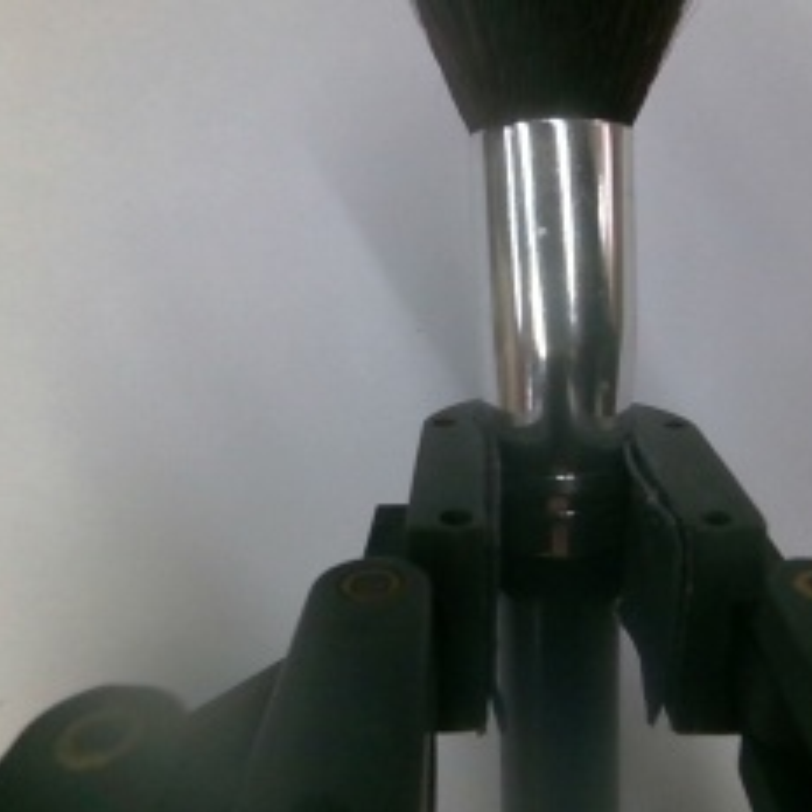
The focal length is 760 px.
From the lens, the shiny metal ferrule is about 0.073 m away.
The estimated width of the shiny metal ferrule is 0.014 m.
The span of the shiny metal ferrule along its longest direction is 0.031 m.
